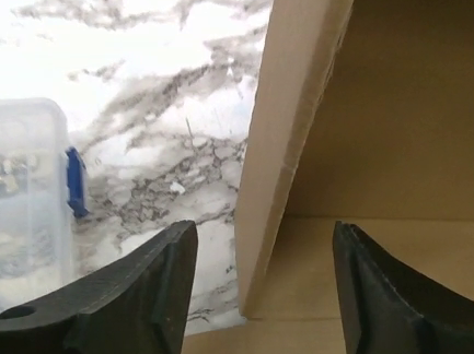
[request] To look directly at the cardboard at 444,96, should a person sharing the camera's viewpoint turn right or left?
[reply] right
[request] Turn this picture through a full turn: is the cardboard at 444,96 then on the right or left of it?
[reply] right
